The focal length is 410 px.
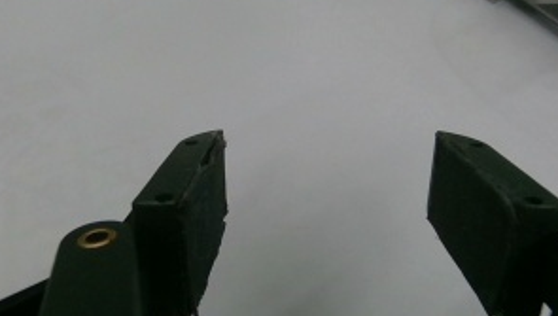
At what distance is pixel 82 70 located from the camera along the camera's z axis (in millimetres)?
210

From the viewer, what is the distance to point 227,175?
0.180m

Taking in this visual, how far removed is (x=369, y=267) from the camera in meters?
0.159

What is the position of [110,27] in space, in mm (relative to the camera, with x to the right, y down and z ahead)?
(-93, -72, 225)

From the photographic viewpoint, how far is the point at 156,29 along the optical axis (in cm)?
22.4

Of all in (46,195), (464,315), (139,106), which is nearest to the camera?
(464,315)

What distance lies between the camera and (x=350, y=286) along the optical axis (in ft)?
0.509

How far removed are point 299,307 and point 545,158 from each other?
0.409ft

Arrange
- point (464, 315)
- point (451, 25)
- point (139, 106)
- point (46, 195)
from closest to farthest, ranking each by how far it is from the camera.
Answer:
point (464, 315) → point (46, 195) → point (139, 106) → point (451, 25)

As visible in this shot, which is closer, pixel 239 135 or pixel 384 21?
pixel 239 135

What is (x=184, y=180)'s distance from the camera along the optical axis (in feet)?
0.259

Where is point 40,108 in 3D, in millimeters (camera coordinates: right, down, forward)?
(-114, -24, 198)

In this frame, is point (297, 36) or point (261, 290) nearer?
point (261, 290)

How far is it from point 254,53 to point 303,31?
3.1 cm

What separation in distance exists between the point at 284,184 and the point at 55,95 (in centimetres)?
12.2

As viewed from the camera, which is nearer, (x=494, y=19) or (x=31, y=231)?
(x=31, y=231)

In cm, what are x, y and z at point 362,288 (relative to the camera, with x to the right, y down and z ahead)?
(3.1, 4.8, 15.4)

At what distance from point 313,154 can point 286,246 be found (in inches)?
1.73

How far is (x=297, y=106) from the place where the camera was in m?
0.197

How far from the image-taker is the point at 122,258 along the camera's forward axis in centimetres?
6.4

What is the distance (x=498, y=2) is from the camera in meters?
0.232

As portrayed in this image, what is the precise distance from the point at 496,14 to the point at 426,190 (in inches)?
4.97

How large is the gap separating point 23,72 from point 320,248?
17.3cm
